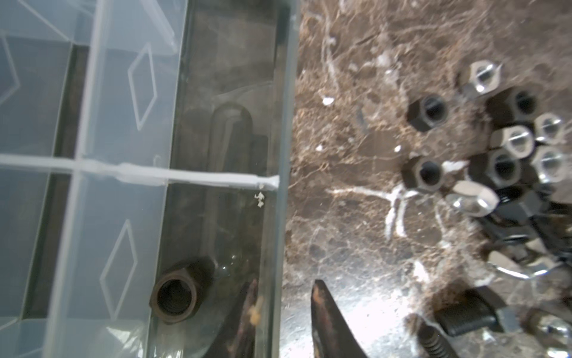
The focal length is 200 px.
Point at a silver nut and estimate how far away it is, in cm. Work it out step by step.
Pixel: (513, 138)
Edges: (508, 152), (518, 125)
Apparent size = sqrt((518 - 508)**2 + (152 - 125)**2) = 29 px
True size ~ 1.9 cm
Distance from the camera = focal length * true size / apparent size = 200 * 1.9 / 29 = 13.1 cm
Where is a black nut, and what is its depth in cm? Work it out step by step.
Pixel: (427, 113)
Edges: (420, 98), (433, 127)
Apparent size = sqrt((433 - 420)**2 + (127 - 98)**2) = 32 px
True size ~ 2.0 cm
Distance from the camera = focal length * true size / apparent size = 200 * 2.0 / 32 = 12.5 cm
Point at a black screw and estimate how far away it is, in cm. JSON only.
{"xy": [433, 342], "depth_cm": 11.5}
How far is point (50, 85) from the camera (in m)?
0.12
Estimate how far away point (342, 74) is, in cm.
13.9
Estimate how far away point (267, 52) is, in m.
0.13
